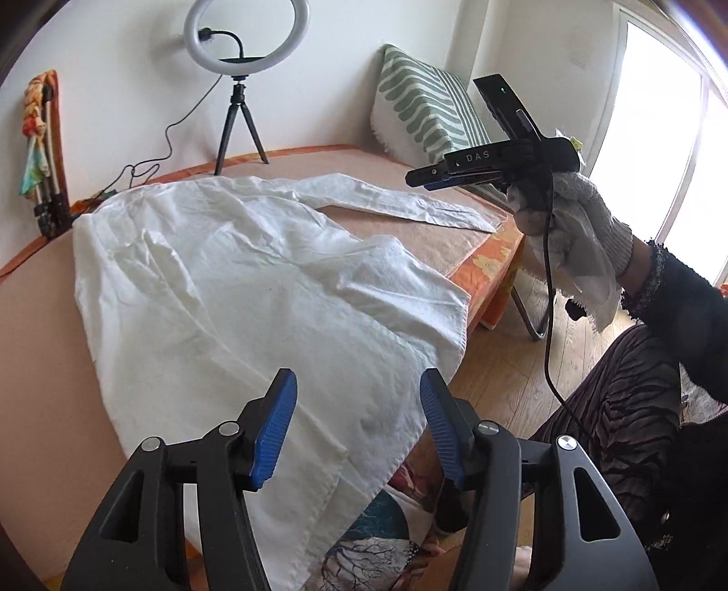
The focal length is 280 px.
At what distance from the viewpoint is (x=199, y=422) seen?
0.15m

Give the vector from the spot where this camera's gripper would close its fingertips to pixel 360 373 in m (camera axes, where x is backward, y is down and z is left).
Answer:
(-0.071, 0.019, -0.001)

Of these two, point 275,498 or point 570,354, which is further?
point 570,354

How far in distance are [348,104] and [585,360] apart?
48.72 inches

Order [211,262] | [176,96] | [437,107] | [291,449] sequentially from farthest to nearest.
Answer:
[437,107] → [176,96] → [211,262] → [291,449]

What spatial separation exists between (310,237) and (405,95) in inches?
28.34

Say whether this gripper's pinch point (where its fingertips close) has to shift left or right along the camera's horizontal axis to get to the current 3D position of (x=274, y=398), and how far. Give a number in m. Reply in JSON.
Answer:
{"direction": "left", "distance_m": 0.030}

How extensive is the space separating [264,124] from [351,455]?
2.416ft

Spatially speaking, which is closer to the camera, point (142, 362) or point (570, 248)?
point (142, 362)

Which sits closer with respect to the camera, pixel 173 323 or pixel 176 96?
pixel 173 323

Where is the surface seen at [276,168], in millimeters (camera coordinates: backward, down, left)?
(-524, -280, 173)

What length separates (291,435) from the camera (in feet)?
0.52

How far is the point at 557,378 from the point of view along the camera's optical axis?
0.71m

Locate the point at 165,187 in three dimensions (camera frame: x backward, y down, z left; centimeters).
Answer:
(-37.2, -19.8, 33.7)

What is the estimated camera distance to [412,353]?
0.23 metres

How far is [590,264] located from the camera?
18.3 centimetres

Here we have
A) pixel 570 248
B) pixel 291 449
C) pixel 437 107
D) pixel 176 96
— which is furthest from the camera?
pixel 437 107

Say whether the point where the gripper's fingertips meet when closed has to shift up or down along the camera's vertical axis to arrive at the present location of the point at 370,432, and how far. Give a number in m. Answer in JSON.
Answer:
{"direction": "down", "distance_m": 0.056}

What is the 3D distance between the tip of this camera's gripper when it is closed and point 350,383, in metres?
0.07

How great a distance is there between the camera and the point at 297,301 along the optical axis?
241 millimetres

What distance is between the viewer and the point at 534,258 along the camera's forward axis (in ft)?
2.10

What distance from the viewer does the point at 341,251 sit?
0.30 metres

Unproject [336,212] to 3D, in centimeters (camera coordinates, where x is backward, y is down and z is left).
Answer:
(-39.6, -13.0, 3.3)

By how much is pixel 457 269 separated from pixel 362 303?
6.43 inches

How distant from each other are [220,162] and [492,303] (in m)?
0.78

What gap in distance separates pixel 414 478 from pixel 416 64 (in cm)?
118.5

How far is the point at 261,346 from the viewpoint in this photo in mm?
203
